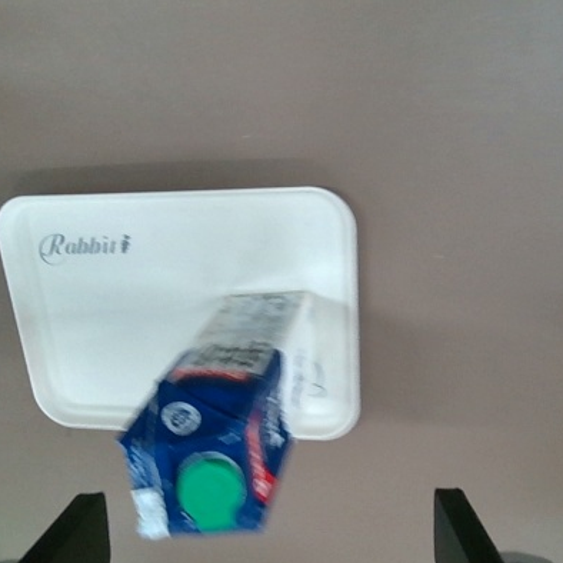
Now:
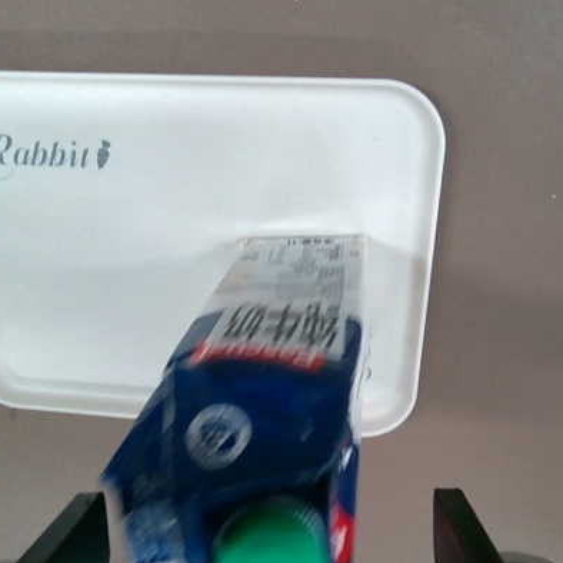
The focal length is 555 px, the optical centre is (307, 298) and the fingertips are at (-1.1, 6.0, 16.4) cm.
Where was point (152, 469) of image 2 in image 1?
[142, 436]
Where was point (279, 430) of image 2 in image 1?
[216, 415]
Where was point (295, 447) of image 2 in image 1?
[224, 424]
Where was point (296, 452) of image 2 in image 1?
[223, 427]
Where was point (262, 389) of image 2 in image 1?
[208, 394]
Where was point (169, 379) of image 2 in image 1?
[155, 387]
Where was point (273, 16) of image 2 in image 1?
[234, 149]
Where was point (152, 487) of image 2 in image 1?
[142, 446]
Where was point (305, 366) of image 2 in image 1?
[238, 379]
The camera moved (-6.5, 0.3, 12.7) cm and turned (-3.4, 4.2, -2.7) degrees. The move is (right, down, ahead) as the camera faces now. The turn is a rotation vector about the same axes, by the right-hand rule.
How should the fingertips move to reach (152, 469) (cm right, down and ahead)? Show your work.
Same point in image 1: (142, 436)
Lens distortion: small
Without the rotation = (142, 436) rotated by (3.4, -4.2, 2.7) degrees = (93, 396)
Shift in y = 396 - 469 = -73 px
Pixels from centre = 396 - 298 = 98 px
Depth = (focal length * move down - pixels from centre * move ahead) / shift = (555 * 0.3 - 98 * 12.7) / (-73) = (166.5 - 1244.6) / (-73) = -1078.1 / (-73) = 14.8 cm
Right of the camera = (x - centre x) * depth / focal length = (152 - 307) * 14.8 / 555 = -4.1 cm
Down from the camera = (y - centre y) * depth / focal length = (469 - 298) * 14.8 / 555 = 4.6 cm
From the fingertips = (right, down, depth) - fingertips = (-4.1, 4.6, 14.8) - (-1.1, 6.0, 16.4) = (-3.0, -1.4, -1.6) cm
Would the fingertips close on that exact spot? maybe
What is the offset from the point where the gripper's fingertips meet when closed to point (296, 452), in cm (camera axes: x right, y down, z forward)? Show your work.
Same point in image 1: (223, 427)
Lens distortion: small
Without the rotation = (223, 427) rotated by (3.4, -4.2, 2.7) degrees = (177, 389)
Shift in x = 177 - 296 = -119 px
Pixels from centre = 177 - 307 = -130 px
Depth = (focal length * move right - pixels from centre * move ahead) / shift = (555 * (-6.5) - (-130) * 12.7) / (-119) = (-3607.5 - (-1651)) / (-119) = -1956.5 / (-119) = 16.4 cm
Right of the camera = (x - centre x) * depth / focal length = (296 - 307) * 16.4 / 555 = -0.3 cm
Down from the camera = (y - centre y) * depth / focal length = (452 - 298) * 16.4 / 555 = 4.6 cm
From the fingertips = (right, down, depth) - fingertips = (-0.3, 4.6, 16.4) - (-1.1, 6.0, 16.4) = (0.8, -1.4, 0.0) cm
Would the fingertips close on that exact spot? maybe
